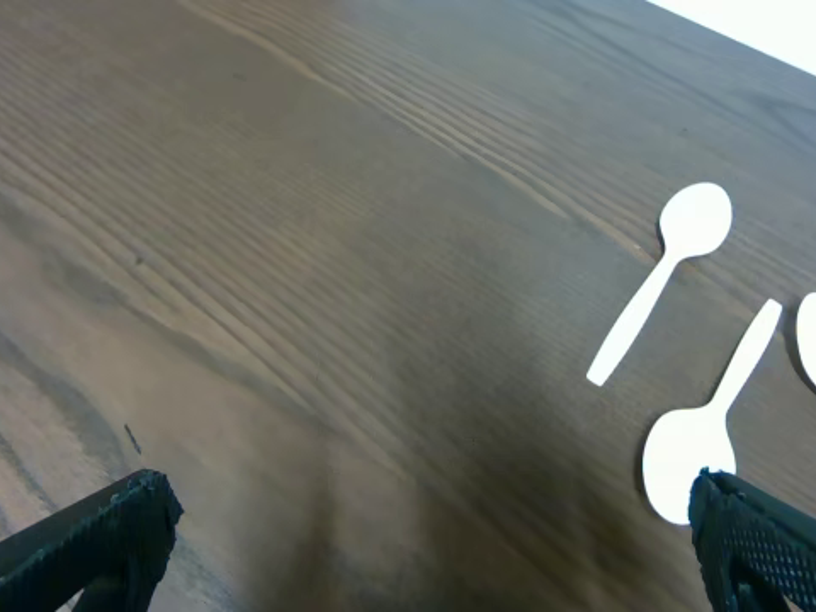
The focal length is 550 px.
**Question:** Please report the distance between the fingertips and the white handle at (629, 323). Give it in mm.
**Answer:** The white handle at (629, 323) is 211 mm away.

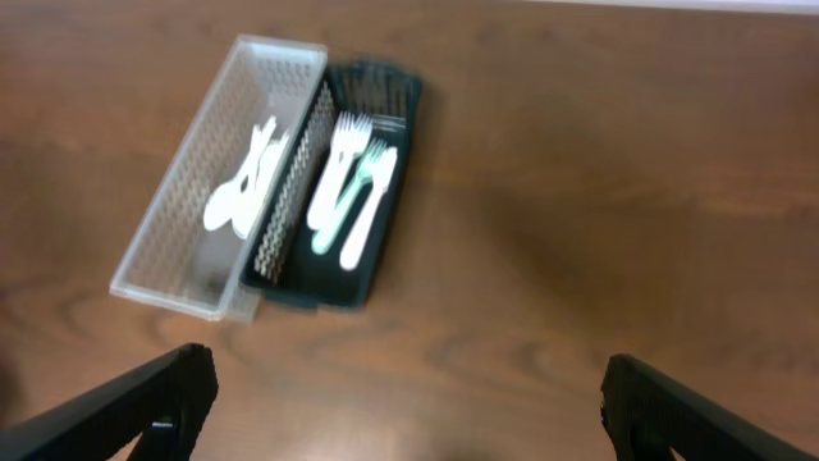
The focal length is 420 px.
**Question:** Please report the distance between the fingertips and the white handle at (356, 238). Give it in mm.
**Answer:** The white handle at (356, 238) is 406 mm away.

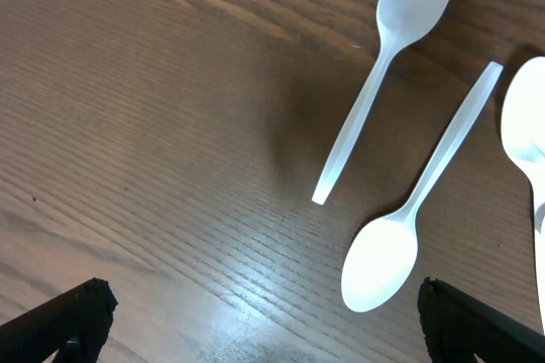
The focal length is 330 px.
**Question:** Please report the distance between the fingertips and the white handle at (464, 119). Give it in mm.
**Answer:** The white handle at (464, 119) is 173 mm away.

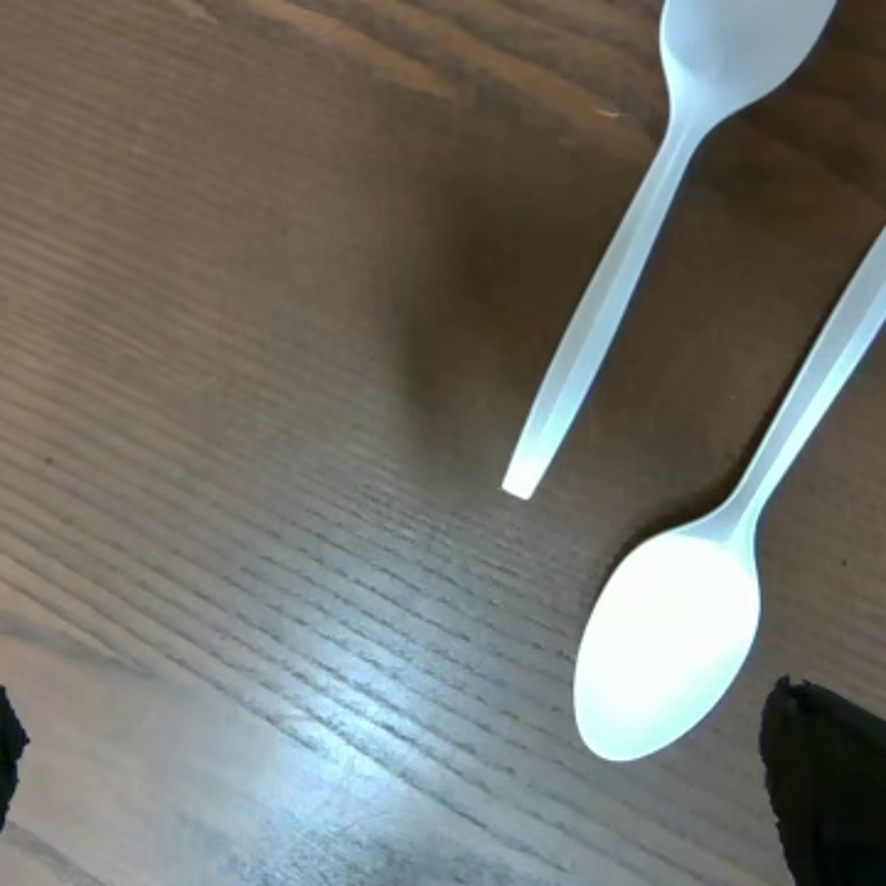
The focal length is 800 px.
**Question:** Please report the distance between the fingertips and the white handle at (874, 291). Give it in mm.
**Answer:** The white handle at (874, 291) is 173 mm away.

